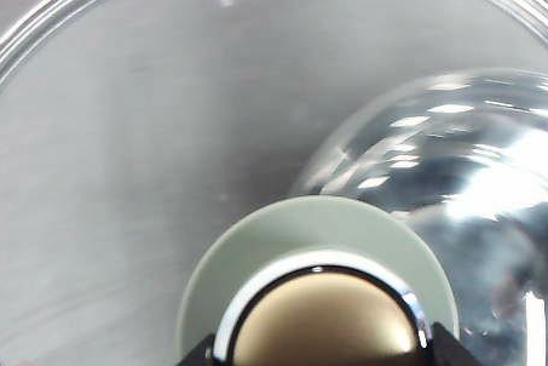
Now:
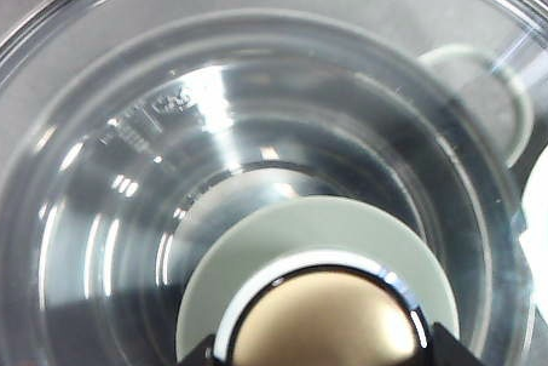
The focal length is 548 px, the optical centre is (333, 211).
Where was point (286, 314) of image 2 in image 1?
moved
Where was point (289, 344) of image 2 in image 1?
moved
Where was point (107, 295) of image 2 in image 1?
hidden
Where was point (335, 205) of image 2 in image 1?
moved
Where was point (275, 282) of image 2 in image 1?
moved
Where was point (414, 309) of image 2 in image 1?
moved
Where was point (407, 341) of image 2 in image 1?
moved
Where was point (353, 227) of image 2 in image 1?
moved
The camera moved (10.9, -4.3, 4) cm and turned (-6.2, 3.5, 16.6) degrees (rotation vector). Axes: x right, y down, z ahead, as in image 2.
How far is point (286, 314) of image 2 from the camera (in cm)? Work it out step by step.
In image 1: it moved, so can't triangulate
Estimated depth ≈ 11.1 cm
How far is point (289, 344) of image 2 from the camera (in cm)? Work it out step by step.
In image 1: it moved, so can't triangulate
Estimated depth ≈ 11.1 cm
